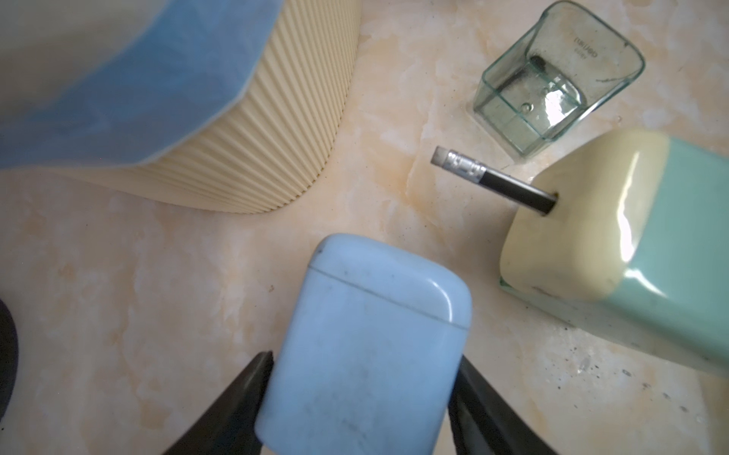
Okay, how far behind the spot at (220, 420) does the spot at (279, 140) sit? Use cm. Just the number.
4.5

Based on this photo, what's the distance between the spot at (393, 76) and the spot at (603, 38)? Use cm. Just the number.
11.2

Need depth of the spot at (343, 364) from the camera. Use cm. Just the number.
6.9

